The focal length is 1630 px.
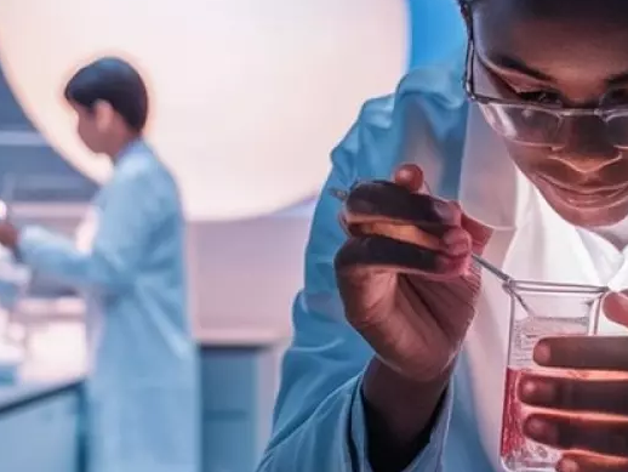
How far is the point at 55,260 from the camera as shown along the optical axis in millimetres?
4585

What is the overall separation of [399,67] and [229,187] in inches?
31.0

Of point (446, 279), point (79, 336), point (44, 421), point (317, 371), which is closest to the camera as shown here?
point (446, 279)

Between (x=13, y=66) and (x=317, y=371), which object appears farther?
(x=13, y=66)

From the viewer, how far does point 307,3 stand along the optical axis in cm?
431

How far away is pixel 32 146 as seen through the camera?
7347mm

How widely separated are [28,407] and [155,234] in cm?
80

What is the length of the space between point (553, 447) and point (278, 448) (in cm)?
40

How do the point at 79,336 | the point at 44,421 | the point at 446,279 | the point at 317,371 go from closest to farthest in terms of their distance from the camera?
the point at 446,279
the point at 317,371
the point at 44,421
the point at 79,336

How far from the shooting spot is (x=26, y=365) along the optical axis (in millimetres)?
5003

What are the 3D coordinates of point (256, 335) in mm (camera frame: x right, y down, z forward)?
(-195, 338, 5530)

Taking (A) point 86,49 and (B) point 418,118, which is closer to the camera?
(B) point 418,118

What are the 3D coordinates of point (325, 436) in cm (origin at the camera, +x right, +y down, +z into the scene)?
(1, 18, 145)

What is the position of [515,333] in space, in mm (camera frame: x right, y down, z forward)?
(147, 71, 1184)

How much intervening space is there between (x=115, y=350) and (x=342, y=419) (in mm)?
3389

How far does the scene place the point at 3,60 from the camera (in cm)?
484

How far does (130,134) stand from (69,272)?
429mm

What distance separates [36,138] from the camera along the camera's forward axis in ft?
22.9

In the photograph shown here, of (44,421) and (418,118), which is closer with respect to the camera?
(418,118)

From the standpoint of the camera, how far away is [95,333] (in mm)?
4771

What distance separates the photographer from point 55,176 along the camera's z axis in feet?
23.9

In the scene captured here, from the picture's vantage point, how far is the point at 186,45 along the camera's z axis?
4469 millimetres

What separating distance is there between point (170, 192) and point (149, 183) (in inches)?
3.1
